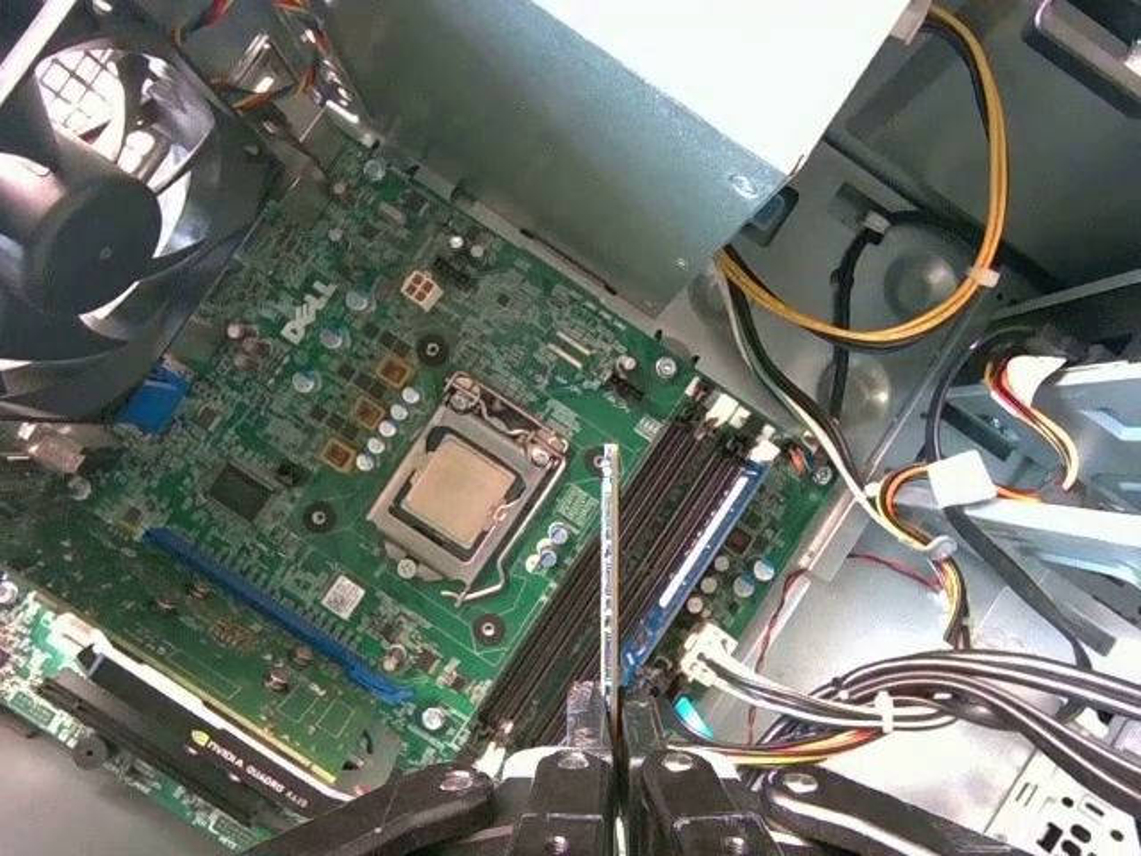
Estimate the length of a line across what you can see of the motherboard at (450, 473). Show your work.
Actual span: about 22.9 cm
Opposite edges: (170, 771), (605, 309)
Apparent span = sqrt((605 - 170)^2 + (771 - 309)^2) = 635 px
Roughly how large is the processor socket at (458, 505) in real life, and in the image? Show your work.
Actual span: about 7.0 cm
Opposite edges: (419, 570), (518, 409)
Apparent span = sqrt((518 - 419)^2 + (570 - 409)^2) = 189 px
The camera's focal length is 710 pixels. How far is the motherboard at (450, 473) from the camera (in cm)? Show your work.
Distance = focal length * actual span / apparent span = 710 * 22.9 / 635 = 25.6 cm
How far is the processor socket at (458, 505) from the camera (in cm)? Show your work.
Distance = focal length * actual span / apparent span = 710 * 7.0 / 189 = 26.3 cm
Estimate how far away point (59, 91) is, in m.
0.165
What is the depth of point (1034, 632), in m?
0.232
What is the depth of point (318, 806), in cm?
19.1
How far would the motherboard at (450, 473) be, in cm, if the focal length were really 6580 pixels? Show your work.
Distance = focal length * actual span / apparent span = 6580 * 22.9 / 635 = 237.3 cm
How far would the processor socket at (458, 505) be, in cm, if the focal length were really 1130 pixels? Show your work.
Distance = focal length * actual span / apparent span = 1130 * 7.0 / 189 = 41.9 cm
